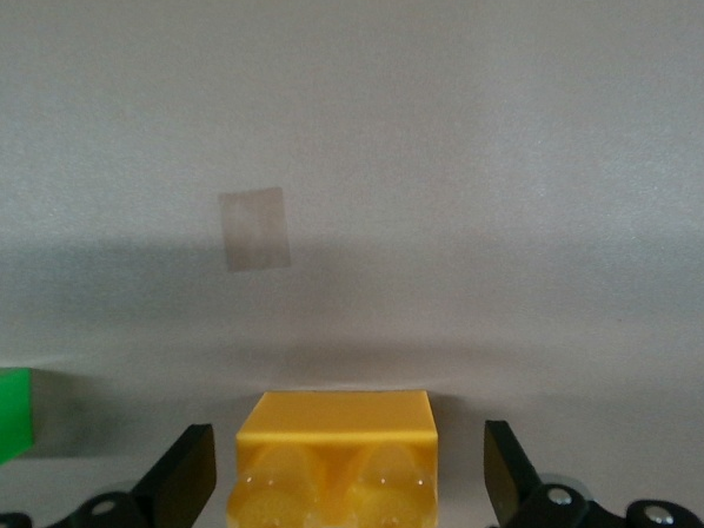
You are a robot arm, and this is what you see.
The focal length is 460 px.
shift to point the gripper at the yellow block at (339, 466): left 0.2cm and down 0.0cm
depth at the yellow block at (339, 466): 14.1cm
